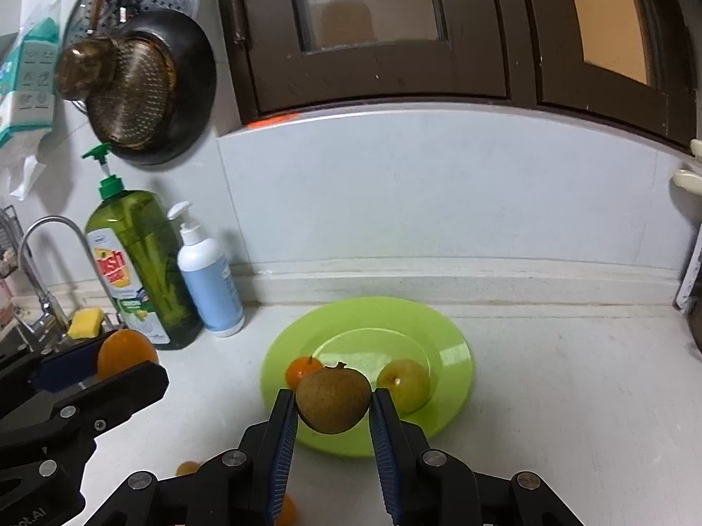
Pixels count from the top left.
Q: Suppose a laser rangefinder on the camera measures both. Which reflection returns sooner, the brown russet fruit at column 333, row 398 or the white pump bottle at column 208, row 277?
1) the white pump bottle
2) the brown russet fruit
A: 2
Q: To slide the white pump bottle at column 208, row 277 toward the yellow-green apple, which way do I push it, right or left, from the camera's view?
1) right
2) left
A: 1
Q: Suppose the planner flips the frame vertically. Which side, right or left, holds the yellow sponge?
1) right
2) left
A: 2
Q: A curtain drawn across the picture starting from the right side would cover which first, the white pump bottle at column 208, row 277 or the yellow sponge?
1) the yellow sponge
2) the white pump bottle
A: 2
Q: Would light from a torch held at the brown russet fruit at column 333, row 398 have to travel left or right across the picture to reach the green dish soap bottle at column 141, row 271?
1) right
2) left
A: 2
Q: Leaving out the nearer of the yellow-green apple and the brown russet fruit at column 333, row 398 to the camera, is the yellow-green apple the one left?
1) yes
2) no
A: 1
